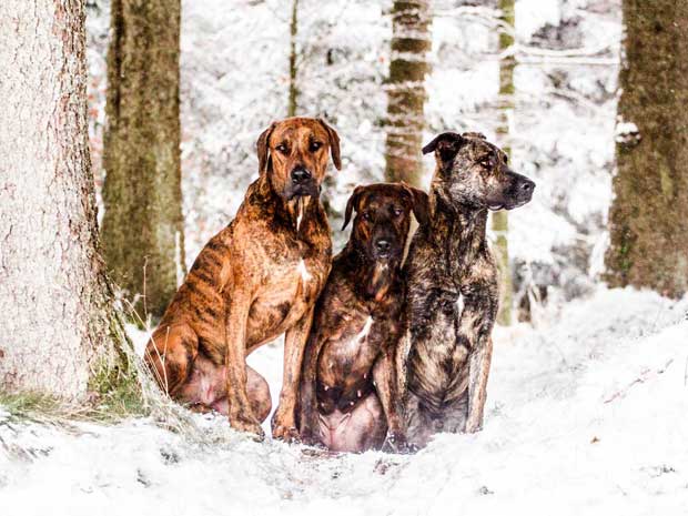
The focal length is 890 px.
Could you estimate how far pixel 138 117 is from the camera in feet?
26.3

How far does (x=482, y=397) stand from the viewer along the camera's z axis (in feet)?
18.2

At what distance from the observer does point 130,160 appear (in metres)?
8.00

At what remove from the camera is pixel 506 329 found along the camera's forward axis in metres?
10.7

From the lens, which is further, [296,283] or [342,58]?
[342,58]

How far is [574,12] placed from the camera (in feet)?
48.4

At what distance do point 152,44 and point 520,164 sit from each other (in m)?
8.69

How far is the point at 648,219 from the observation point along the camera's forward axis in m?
7.80

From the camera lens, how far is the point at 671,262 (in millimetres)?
7691

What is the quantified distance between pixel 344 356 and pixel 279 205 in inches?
40.3

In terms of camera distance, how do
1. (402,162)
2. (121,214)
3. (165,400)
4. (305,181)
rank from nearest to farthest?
(165,400) < (305,181) < (121,214) < (402,162)

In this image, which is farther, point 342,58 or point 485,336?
point 342,58

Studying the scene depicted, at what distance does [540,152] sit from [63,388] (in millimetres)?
13597

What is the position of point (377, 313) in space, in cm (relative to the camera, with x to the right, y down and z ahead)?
(21, 34, 548)

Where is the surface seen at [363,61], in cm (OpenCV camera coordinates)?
(29, -290, 1312)

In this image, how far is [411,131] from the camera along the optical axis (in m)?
9.59

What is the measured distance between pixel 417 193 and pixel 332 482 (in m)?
1.96

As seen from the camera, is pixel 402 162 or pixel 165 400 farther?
pixel 402 162

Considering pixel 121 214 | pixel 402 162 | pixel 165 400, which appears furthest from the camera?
pixel 402 162

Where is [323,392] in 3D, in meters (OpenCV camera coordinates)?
(-0.13, 0.86, 5.66)

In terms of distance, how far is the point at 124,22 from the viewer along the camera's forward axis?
8086 millimetres

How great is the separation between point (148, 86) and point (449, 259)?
3.85 m

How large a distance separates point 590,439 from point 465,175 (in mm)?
2351
